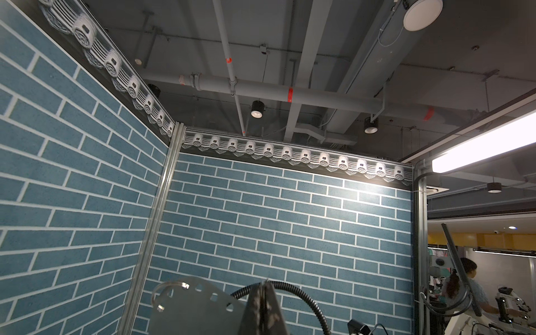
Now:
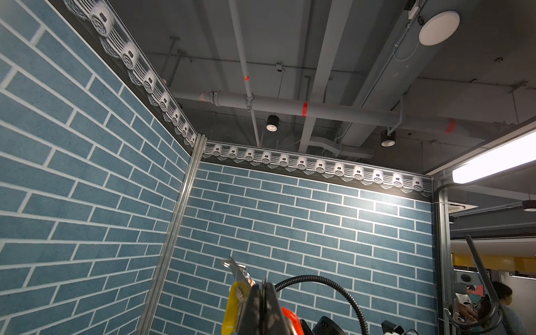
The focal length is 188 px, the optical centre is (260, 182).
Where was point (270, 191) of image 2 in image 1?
[254, 182]
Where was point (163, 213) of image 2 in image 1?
[140, 210]
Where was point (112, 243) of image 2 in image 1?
[80, 246]
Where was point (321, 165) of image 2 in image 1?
[306, 155]
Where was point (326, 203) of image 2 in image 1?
[311, 194]
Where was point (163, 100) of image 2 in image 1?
[132, 84]
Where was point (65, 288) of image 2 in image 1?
[25, 301]
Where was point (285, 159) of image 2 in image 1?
[269, 149]
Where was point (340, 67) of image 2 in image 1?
[325, 51]
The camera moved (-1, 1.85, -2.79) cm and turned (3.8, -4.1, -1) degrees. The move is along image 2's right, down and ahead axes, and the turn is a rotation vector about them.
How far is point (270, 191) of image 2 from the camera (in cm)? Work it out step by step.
Same point in image 1: (254, 182)
Lens distortion: small
Without the rotation = (254, 182) rotated by (-3.8, 4.1, 1) degrees = (267, 195)
Disparity in y = 195 − 191 = 4 px, too small to triangulate
Depth ≈ 80.1 cm
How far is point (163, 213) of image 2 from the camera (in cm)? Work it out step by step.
Same point in image 1: (140, 210)
Lens distortion: small
Without the rotation = (140, 210) rotated by (-3.8, 4.1, 1) degrees = (156, 220)
Disparity in x = 156 − 163 = -7 px, too small to triangulate
Depth ≈ 72.9 cm
